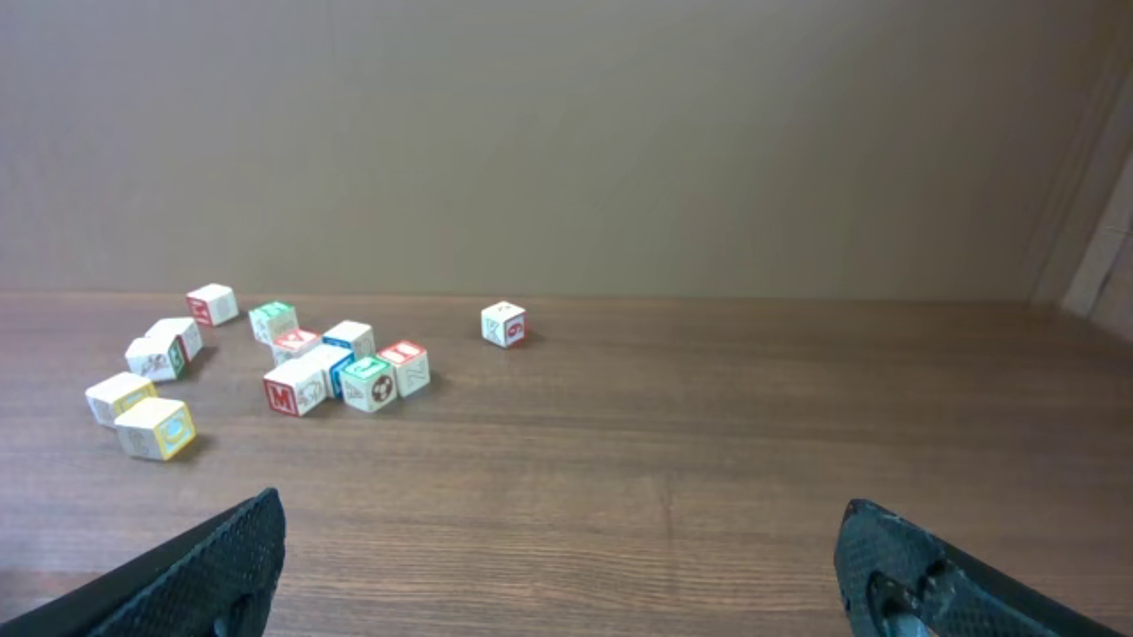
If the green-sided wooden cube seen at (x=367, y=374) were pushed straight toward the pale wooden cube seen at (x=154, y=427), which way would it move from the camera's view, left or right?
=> left
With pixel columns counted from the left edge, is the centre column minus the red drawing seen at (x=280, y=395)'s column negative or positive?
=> positive
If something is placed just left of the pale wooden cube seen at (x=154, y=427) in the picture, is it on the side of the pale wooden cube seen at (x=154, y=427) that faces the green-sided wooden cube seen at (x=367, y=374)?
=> no
